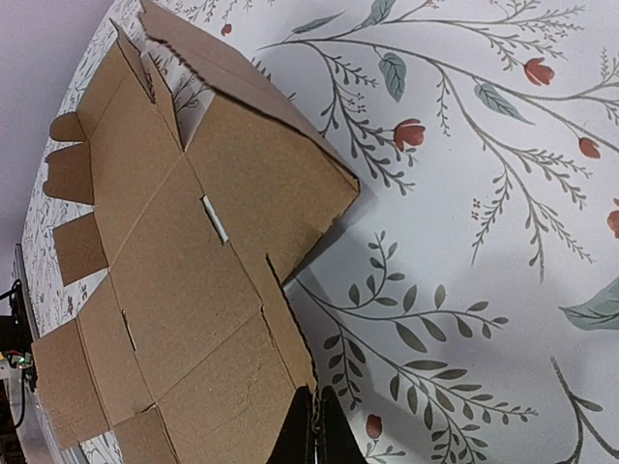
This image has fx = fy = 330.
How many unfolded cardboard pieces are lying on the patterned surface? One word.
One

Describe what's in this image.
A flattened brown cardboard box with raised flaps lies on a white surface patterned with leafy branches and red buds, with dark gripper tips at the bottom edge.

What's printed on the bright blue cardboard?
The cardboard is plain brown, with no visible print.

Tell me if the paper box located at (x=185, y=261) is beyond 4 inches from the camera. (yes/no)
yes

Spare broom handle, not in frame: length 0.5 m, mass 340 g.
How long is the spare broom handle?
0.5 m

